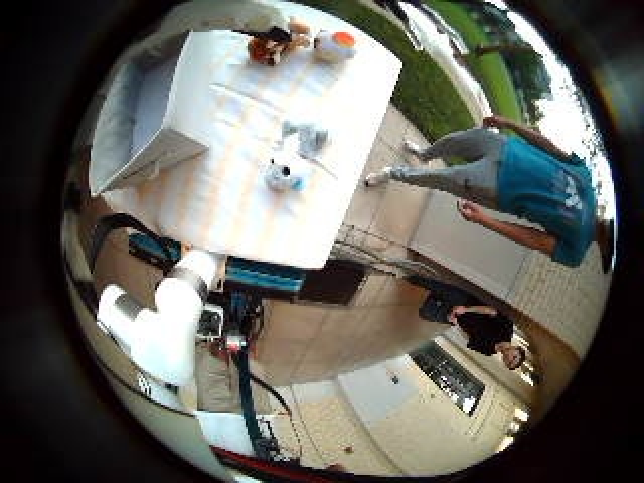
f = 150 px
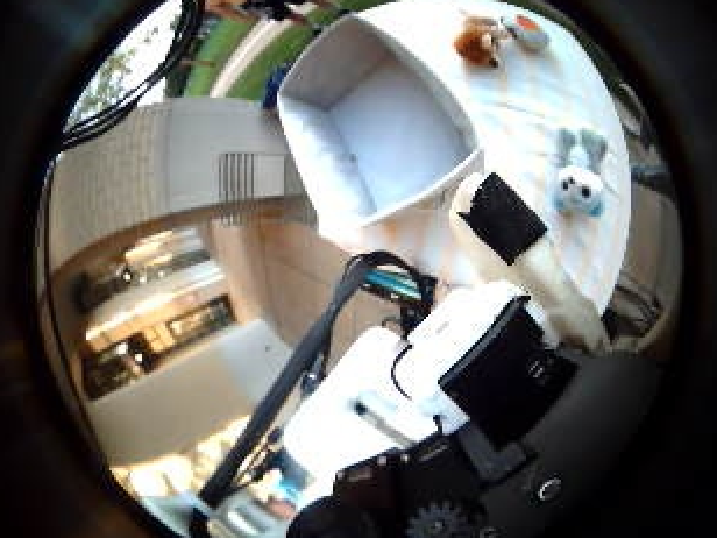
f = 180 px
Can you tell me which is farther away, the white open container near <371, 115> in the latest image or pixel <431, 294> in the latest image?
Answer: Pixel <431, 294> in the latest image.
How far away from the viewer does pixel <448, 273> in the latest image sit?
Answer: 33 cm.
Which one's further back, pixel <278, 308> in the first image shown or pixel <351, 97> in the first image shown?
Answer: Pixel <278, 308> in the first image shown.
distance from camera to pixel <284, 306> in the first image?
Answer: 126 cm.
